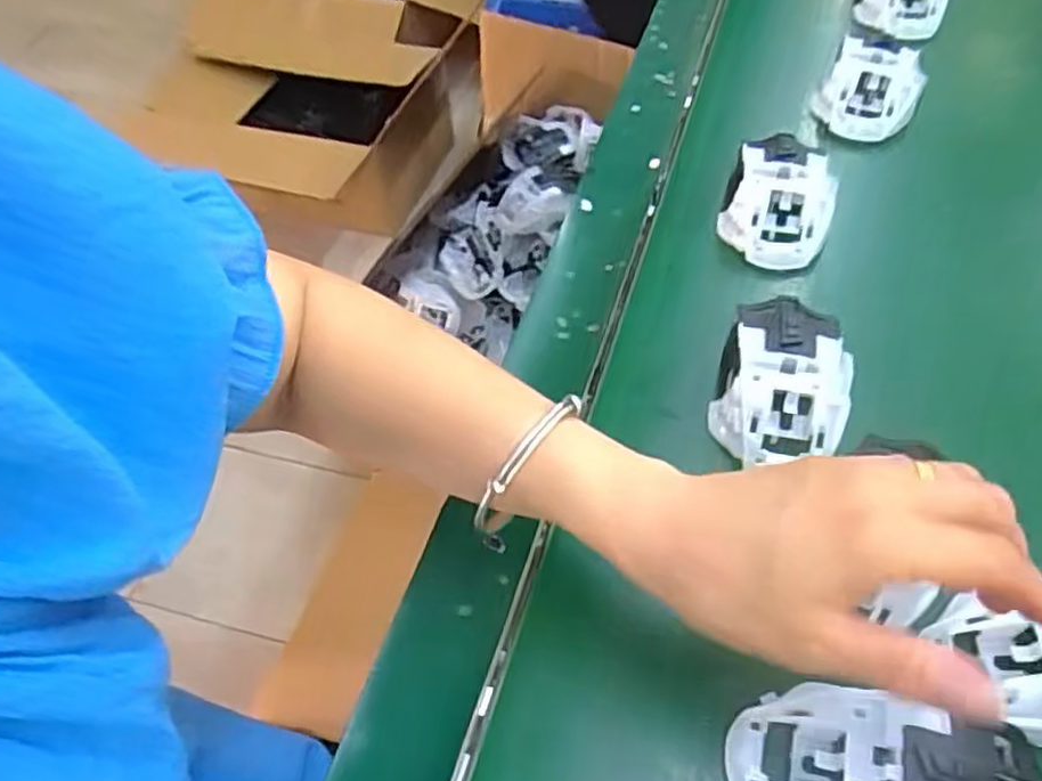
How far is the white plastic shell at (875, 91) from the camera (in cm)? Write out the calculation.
Opposite edges: (881, 42), (843, 142)
Real size ~ 7.6 cm
Size in pixels = sqrt((881 - 843)**2 + (142 - 42)**2) = 107 px
Focal length ~ 770 px
Depth = focal length * real size / size in pixels = 770 * 7.6 / 107 = 54.7 cm
